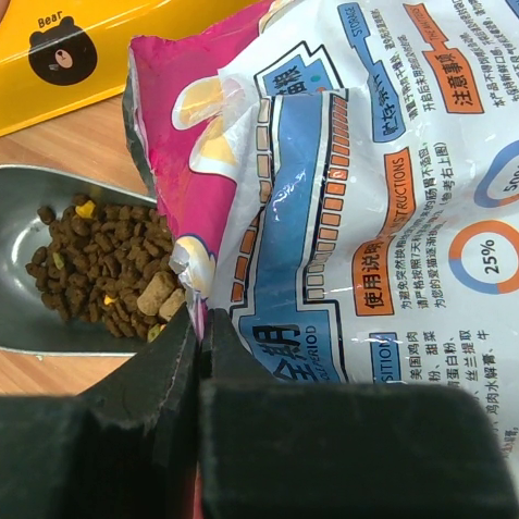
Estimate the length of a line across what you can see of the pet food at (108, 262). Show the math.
Actual size ~ 5.5 cm
Endpoints: (97, 322), (120, 206)
Size in the image = sqrt((120 - 97)**2 + (322 - 206)**2) = 118 px
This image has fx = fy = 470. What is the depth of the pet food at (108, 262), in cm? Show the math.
Depth = focal length * actual size / size in the image = 470 * 5.5 / 118 = 21.9 cm
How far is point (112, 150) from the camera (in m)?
0.356
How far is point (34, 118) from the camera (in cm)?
37.6
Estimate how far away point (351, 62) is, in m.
0.156
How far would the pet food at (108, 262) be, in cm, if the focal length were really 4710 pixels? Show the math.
Depth = focal length * actual size / size in the image = 4710 * 5.5 / 118 = 219.5 cm
